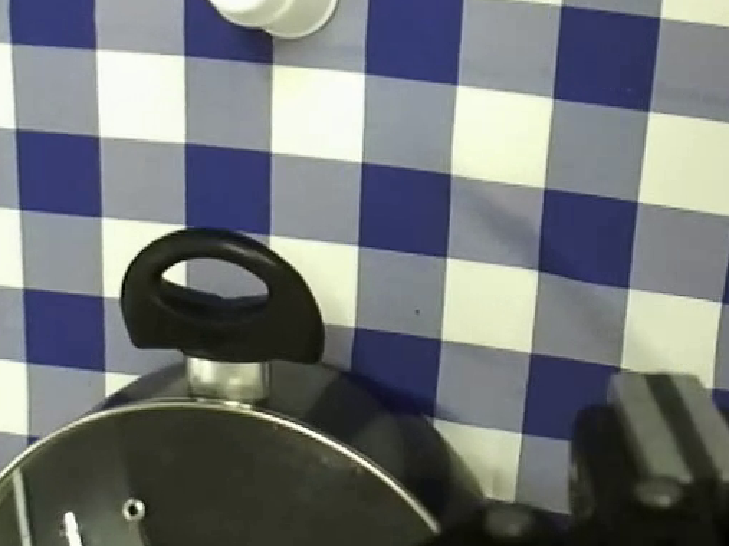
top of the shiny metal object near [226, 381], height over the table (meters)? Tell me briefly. Its top is 0.096 m up.
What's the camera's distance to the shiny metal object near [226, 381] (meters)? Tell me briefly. Roughly 0.446 m from the viewpoint.
